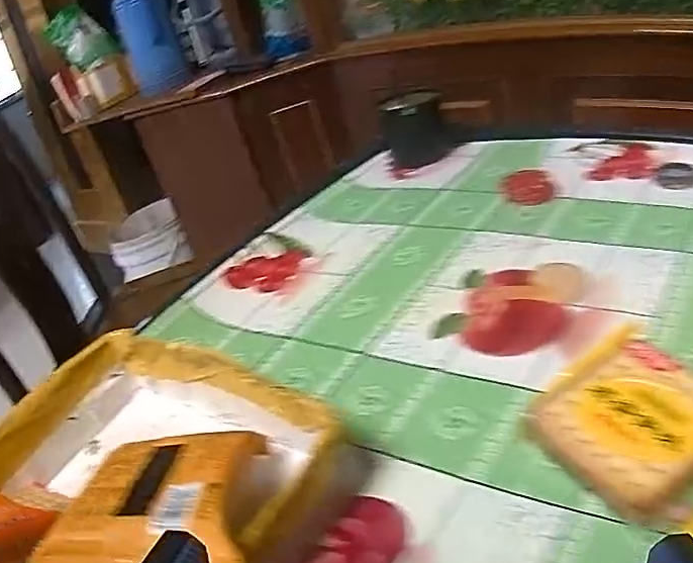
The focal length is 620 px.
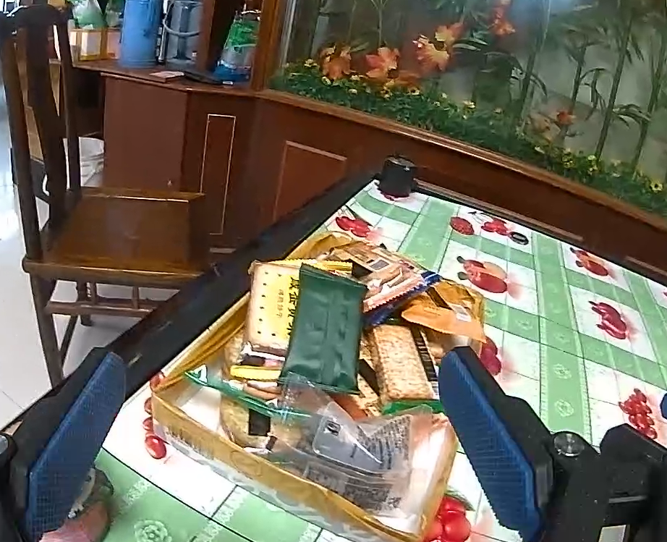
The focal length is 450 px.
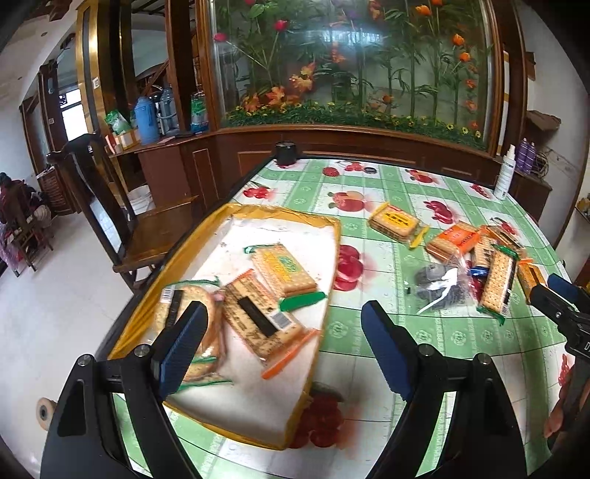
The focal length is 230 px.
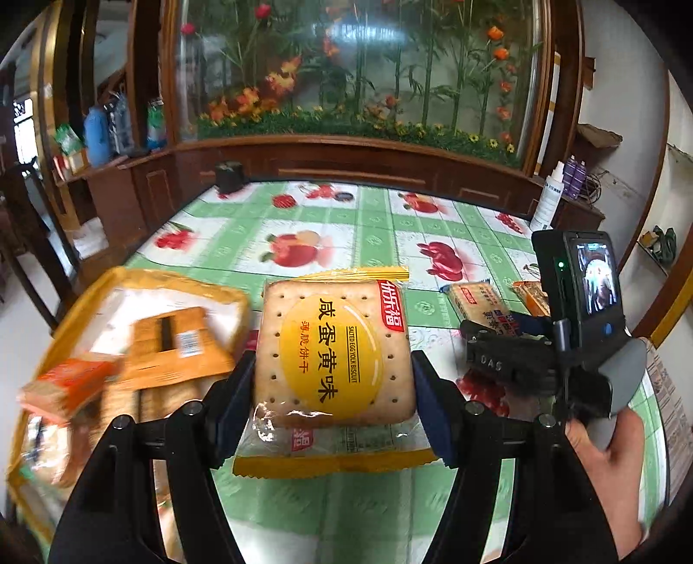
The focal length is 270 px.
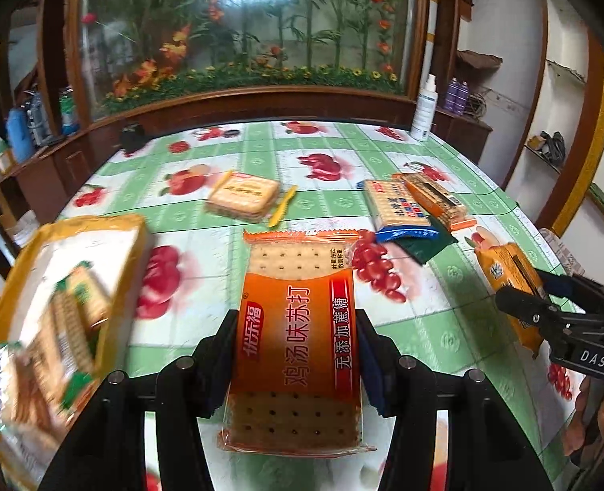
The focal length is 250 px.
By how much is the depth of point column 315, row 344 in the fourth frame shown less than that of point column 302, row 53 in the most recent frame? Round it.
85 cm
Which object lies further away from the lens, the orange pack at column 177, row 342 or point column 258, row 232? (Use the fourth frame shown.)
Point column 258, row 232
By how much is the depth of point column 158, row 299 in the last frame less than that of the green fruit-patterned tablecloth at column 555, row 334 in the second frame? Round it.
30 cm
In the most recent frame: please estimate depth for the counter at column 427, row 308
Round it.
About 20 cm
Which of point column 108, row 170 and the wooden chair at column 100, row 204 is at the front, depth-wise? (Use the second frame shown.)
The wooden chair at column 100, row 204
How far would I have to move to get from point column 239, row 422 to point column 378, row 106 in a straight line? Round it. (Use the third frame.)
About 141 cm
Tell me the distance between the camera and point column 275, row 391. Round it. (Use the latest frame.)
About 9 cm
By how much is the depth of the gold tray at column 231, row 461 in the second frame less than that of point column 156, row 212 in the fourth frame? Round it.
92 cm
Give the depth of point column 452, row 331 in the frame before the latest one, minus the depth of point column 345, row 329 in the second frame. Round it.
-4 cm
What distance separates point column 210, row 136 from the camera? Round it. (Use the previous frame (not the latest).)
About 105 cm
